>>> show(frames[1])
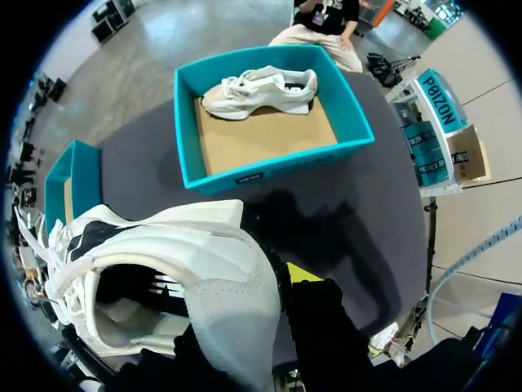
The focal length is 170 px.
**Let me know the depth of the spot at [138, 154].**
37.9 centimeters

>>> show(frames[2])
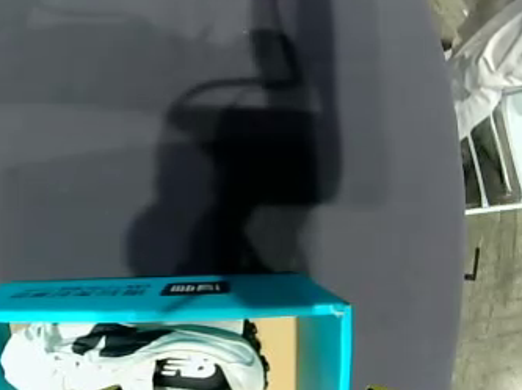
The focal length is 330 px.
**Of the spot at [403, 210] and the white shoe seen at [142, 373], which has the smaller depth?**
The white shoe seen at [142, 373]

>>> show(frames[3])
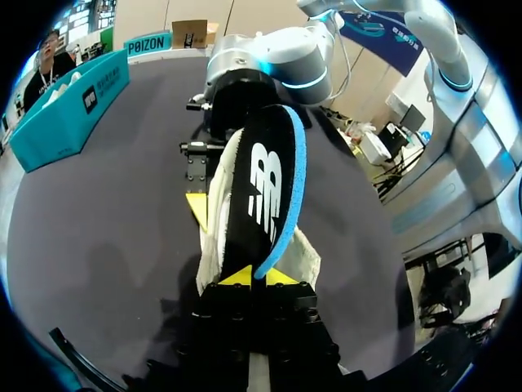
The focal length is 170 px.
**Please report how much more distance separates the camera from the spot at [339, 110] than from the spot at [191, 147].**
199.2 centimeters

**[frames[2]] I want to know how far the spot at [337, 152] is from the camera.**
37.1 centimeters

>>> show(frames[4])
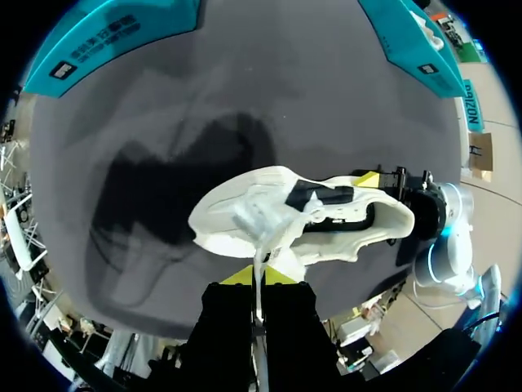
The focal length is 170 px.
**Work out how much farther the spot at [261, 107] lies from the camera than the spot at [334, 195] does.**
3.0 centimeters

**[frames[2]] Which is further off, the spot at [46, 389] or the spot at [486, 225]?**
The spot at [486, 225]

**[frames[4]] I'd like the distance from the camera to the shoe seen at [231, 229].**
18.7 centimeters

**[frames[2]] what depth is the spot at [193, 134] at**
35.3 centimeters

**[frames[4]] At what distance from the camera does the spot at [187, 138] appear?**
20.9 centimeters

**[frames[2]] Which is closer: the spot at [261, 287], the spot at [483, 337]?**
The spot at [261, 287]

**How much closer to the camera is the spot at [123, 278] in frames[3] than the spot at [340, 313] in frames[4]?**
21.6 centimeters

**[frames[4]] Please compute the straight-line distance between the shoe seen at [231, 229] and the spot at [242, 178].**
6.9 centimeters

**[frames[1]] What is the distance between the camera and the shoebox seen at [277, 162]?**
27.3 centimeters

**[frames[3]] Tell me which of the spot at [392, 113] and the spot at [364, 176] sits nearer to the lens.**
The spot at [364, 176]

